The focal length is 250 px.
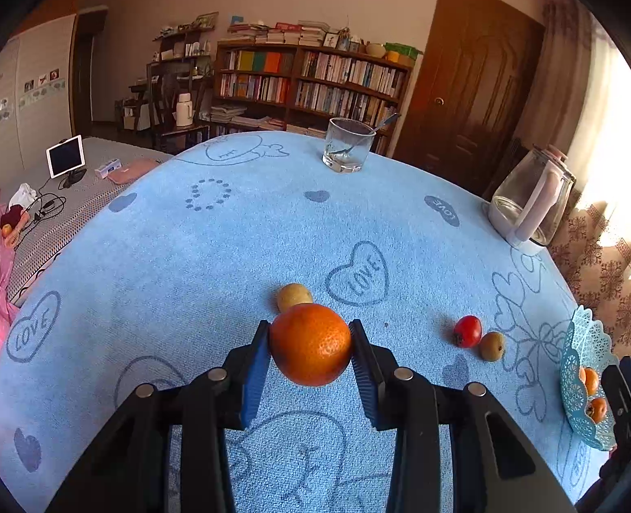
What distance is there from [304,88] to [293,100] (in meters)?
0.13

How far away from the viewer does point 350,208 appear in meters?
0.30

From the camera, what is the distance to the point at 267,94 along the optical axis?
174.9 cm

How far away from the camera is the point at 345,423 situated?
0.434 feet

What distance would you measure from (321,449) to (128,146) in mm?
1819

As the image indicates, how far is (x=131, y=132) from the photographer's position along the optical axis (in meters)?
2.25

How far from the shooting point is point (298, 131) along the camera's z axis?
181.1 centimetres

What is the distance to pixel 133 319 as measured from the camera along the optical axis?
0.14 metres

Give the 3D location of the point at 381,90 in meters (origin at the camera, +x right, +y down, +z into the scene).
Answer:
(0.469, -1.170, 1.436)

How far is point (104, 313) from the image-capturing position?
0.447 feet

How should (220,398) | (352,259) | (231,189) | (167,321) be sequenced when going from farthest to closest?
(231,189) → (352,259) → (167,321) → (220,398)

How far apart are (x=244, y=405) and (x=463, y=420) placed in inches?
2.69

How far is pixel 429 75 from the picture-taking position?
4.422ft

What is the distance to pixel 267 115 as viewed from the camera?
1.92m

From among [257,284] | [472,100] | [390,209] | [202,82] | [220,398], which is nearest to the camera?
[220,398]

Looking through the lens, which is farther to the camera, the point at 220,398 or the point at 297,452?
the point at 297,452

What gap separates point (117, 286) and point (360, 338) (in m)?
0.19

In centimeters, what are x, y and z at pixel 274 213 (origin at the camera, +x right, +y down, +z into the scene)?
(-4.3, -4.5, 26.2)

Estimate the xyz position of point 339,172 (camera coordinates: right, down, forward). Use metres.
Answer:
(0.038, -0.132, 0.378)

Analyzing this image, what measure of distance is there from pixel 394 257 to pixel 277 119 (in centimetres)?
203.6

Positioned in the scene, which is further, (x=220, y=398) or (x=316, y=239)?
(x=316, y=239)

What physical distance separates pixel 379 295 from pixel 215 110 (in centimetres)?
236.6

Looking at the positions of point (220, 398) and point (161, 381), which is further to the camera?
point (161, 381)
